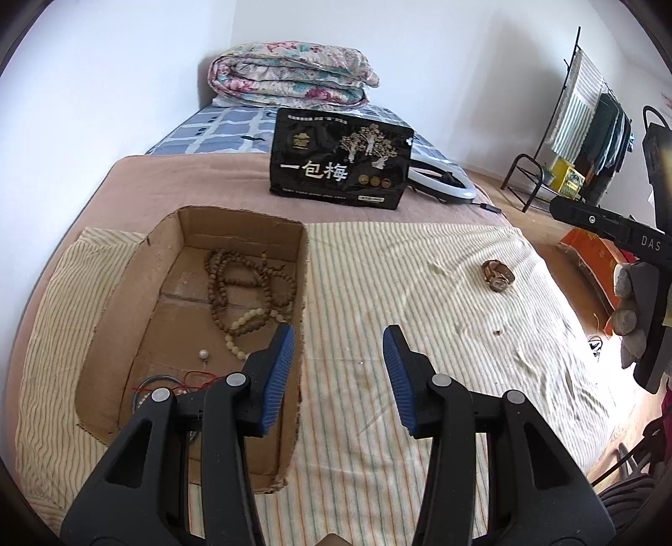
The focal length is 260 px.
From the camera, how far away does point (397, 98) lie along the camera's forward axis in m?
1.403

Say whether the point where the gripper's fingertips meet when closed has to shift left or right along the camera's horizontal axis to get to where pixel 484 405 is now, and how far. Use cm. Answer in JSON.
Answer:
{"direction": "right", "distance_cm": 4.5}

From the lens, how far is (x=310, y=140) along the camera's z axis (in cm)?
38.2

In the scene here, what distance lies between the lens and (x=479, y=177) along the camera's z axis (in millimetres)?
1778

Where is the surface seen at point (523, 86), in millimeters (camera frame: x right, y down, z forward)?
(1468, -1400, 1251)

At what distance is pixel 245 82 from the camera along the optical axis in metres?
0.829

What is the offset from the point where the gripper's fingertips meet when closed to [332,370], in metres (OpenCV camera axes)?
(-0.004, 0.065, 0.101)

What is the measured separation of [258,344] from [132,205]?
34.6cm

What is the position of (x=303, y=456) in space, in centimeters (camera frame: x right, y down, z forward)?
(-2.8, 15.8, 16.9)

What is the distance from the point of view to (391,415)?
0.207m

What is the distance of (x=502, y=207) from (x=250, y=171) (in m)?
1.637

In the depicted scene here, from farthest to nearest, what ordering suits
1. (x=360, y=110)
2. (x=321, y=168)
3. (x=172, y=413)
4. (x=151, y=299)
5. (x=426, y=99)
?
(x=426, y=99) → (x=360, y=110) → (x=321, y=168) → (x=151, y=299) → (x=172, y=413)

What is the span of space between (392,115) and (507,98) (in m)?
1.114

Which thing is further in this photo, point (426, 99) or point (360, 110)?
point (426, 99)

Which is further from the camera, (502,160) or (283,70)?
(502,160)

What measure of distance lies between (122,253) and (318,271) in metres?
0.273

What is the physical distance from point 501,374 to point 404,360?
0.270 meters

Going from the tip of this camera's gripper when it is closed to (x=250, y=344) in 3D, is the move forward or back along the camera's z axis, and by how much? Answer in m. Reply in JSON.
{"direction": "forward", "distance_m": 0.098}

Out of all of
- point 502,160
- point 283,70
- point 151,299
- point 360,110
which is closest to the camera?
point 151,299

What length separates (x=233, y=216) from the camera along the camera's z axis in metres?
0.274

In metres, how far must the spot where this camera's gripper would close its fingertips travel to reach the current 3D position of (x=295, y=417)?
0.068

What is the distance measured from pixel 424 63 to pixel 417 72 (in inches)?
3.37

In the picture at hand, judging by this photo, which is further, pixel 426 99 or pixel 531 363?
pixel 426 99

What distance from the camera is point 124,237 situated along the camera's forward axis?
0.278 meters

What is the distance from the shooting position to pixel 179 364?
0.196 m

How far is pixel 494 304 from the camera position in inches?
13.12

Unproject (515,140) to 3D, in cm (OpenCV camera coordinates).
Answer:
(151.6, -104.8, 161.8)
